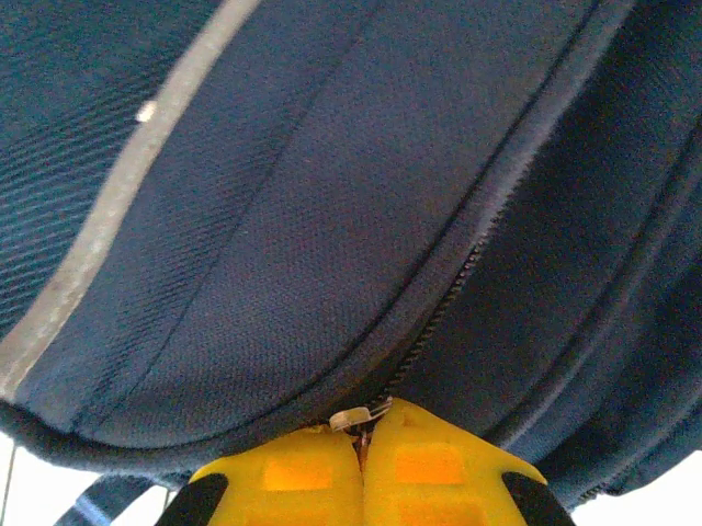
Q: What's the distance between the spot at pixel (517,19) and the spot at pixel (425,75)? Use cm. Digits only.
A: 1.7
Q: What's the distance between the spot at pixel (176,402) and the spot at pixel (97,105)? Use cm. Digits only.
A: 4.9
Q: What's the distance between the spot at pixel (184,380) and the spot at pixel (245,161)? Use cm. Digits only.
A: 3.7
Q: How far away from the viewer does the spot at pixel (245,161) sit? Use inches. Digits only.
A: 2.7
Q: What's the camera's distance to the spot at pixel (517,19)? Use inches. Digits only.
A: 2.7
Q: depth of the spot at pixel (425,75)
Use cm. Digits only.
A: 6.8
